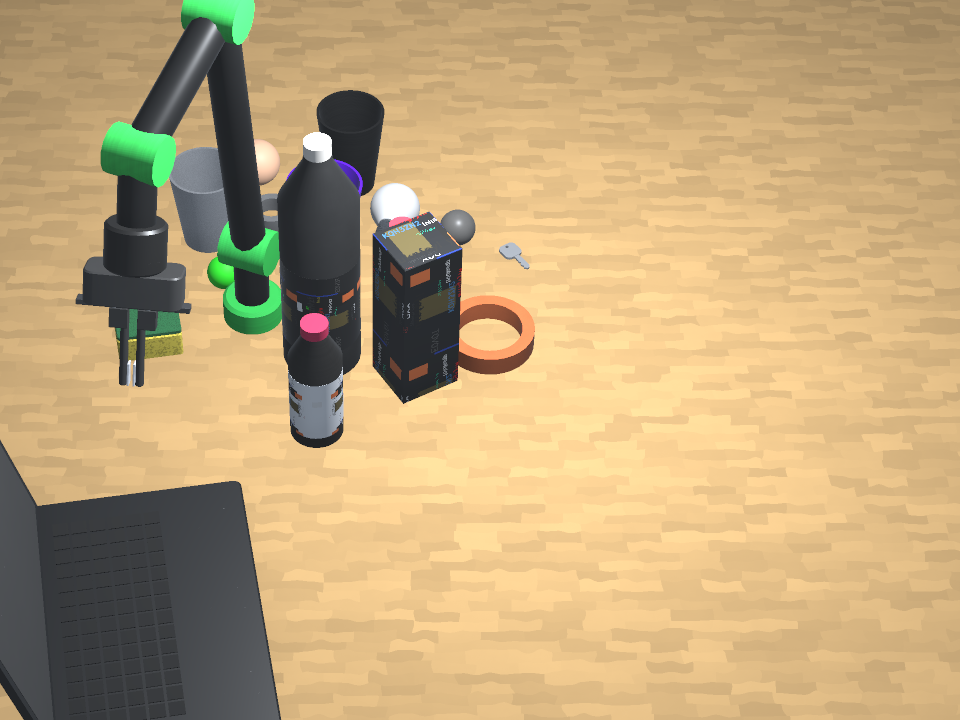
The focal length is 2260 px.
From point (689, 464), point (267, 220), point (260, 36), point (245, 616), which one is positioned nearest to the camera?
point (245, 616)

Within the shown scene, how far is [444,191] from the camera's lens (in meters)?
2.768

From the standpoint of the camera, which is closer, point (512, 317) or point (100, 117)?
point (512, 317)

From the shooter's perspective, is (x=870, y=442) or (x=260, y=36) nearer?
(x=870, y=442)

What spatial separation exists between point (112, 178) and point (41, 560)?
61.3 cm

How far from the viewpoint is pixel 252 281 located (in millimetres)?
2539

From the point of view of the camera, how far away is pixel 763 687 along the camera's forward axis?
2260mm

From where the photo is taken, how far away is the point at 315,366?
93.76 inches

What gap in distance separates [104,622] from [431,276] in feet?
1.630

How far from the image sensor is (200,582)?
231.5 cm

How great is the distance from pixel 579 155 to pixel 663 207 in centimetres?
13.7

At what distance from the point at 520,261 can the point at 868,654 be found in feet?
2.183

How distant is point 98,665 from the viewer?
7.336 feet

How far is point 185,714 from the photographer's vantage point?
86.61 inches

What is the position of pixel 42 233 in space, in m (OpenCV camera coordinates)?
(-0.521, -0.151, 2.692)

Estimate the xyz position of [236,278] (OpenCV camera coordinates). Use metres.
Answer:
(-0.274, -0.092, 2.546)

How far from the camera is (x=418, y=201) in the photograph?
269.4 centimetres
